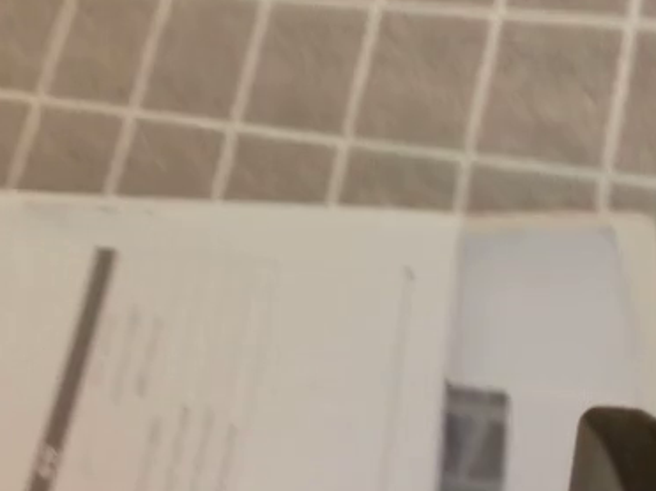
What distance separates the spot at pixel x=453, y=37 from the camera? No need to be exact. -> 370mm
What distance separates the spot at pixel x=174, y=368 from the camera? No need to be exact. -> 330mm
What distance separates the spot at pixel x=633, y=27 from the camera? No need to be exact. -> 355mm
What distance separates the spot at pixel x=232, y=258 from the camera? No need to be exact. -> 345mm
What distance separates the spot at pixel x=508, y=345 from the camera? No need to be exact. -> 315mm
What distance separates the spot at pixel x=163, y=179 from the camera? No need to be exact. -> 379mm
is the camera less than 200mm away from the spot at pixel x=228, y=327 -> no
